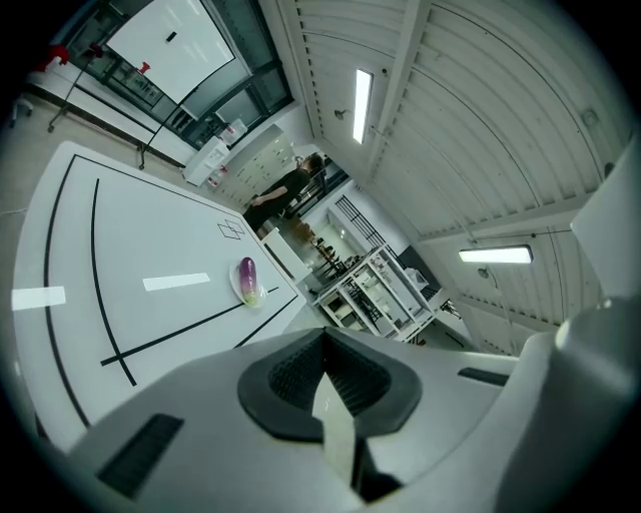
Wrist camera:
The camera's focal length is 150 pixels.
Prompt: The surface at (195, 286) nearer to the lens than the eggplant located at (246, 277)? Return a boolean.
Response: true

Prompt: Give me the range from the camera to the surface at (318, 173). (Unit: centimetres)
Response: 496.1 cm

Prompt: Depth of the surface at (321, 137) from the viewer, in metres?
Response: 3.479 m

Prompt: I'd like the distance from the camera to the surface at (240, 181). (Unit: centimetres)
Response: 268.3 cm

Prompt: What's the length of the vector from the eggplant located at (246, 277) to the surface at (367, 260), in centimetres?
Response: 267.5 cm

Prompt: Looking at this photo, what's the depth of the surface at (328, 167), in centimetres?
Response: 489.2 cm

